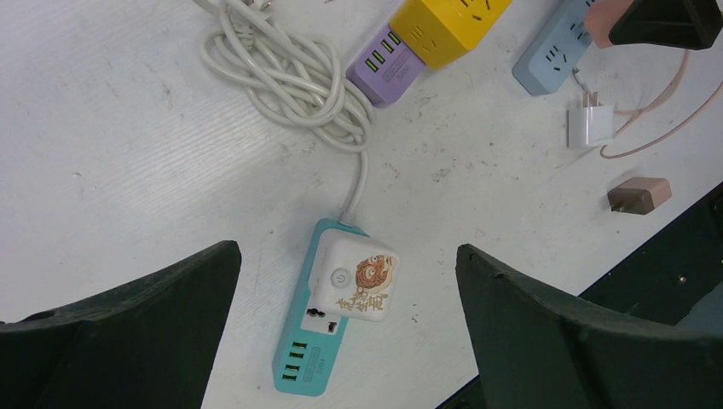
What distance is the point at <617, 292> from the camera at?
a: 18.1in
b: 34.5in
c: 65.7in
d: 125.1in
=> a
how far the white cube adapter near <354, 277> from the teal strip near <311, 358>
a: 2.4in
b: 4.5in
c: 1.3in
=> b
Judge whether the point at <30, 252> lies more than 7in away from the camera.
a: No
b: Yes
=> b
